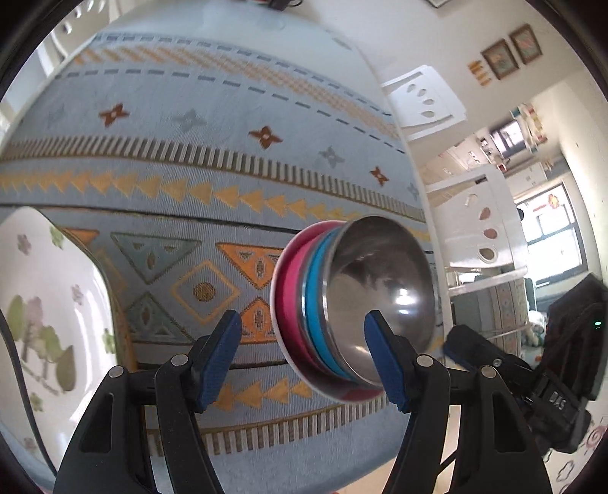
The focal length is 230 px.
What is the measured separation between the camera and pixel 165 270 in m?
0.171

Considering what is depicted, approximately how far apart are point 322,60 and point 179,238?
21.53 inches

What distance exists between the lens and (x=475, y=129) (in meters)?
1.112

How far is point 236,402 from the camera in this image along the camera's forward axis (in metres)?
0.165

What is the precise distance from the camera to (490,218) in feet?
1.758

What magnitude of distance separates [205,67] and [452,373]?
43.2 cm

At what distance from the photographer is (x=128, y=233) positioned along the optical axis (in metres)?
0.160

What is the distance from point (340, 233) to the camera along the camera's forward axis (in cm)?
13.5

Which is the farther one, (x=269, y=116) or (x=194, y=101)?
(x=269, y=116)

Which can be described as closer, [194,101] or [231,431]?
[231,431]

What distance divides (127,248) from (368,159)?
364 mm

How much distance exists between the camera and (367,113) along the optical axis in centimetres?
42.3

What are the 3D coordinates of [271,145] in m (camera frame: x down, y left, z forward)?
(-0.133, 0.036, 0.264)

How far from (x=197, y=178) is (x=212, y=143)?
51 millimetres

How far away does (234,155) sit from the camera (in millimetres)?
233

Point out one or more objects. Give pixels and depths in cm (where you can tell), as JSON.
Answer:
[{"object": "patterned tablecloth", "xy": [236, 160], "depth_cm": 23.3}, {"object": "white floral plate", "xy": [49, 304]}]

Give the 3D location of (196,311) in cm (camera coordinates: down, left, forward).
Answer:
(4.8, 8.6, 17.5)

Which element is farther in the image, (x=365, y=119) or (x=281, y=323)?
(x=365, y=119)
